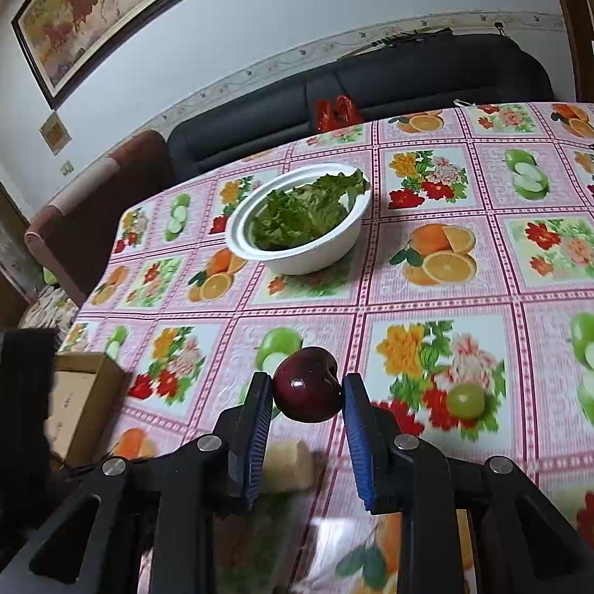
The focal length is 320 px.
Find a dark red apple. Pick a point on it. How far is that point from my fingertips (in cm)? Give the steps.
Where the fingertips would meet: at (307, 387), depth: about 12.9 cm
Dark red apple: at (306, 388), depth: about 10.3 cm
Ahead = object depth - fingertip depth = 10.3 - 12.9 = -2.6 cm
Right of the fingertips: about -0.1 cm
Down from the fingertips: about -0.7 cm
Total distance = sqrt(ahead^2 + right^2 + down^2) = sqrt((-2.6)^2 + (-0.1)^2 + (-0.7)^2) = 2.7 cm
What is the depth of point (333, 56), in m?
1.178
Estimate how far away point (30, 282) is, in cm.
236.0
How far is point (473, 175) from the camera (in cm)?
30.6
